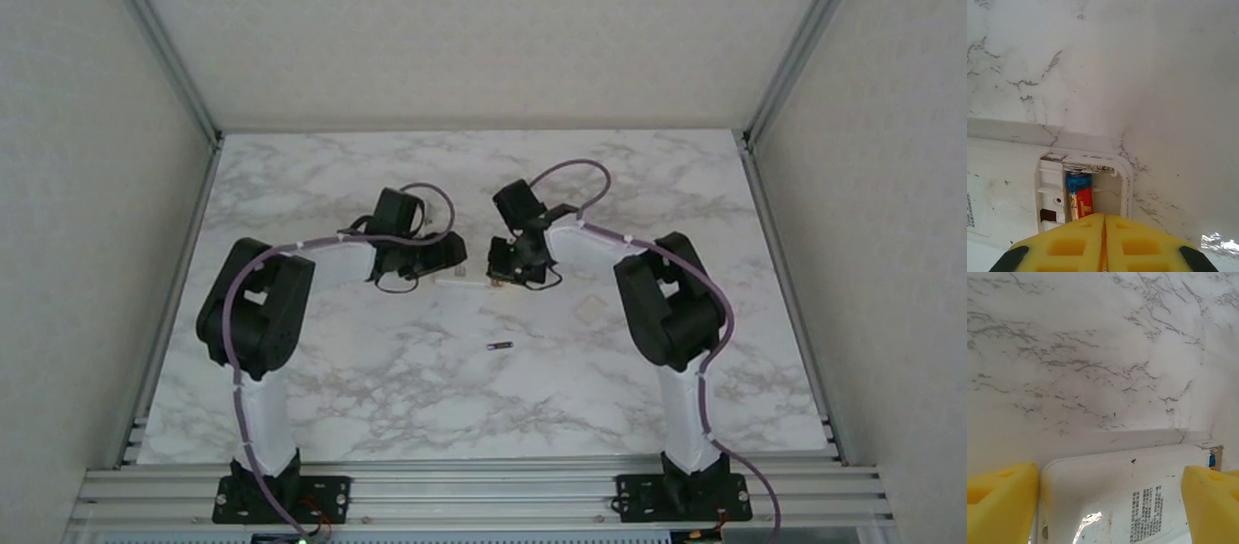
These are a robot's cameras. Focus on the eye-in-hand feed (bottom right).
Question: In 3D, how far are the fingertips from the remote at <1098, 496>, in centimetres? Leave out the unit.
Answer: 1.0

